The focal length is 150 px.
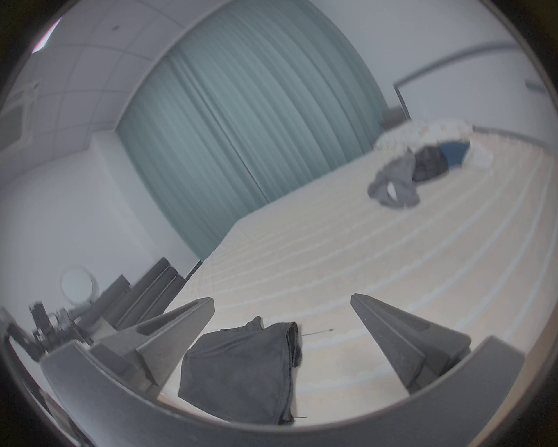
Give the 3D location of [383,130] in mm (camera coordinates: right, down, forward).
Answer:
(1132, -1016, 1261)

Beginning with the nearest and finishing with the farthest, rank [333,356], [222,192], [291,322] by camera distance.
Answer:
[333,356], [291,322], [222,192]

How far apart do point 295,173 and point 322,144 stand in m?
0.415

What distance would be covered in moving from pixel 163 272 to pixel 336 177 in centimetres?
245.3

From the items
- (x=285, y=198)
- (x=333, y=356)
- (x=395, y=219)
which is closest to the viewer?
(x=333, y=356)

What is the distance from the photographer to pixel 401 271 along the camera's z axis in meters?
0.248

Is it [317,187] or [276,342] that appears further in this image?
[317,187]

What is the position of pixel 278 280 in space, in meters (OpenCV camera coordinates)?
(-0.002, 0.171, 0.445)

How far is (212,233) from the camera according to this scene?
2.100m

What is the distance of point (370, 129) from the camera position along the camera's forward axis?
1.286 metres

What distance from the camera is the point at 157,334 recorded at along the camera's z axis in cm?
4.1

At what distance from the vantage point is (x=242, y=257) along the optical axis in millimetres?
723

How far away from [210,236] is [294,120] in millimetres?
1875

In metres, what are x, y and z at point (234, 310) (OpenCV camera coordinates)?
(-0.137, 0.268, 0.423)

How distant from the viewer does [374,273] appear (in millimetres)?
287

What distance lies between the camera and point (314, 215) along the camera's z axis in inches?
26.98

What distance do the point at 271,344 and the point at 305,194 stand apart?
954 millimetres

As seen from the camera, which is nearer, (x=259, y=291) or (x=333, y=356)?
(x=333, y=356)

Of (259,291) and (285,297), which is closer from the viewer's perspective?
(285,297)

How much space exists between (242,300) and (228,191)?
1551 millimetres

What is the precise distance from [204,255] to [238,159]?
5.426ft

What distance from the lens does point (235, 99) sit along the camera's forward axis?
1.260 m

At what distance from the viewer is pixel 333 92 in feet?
3.749
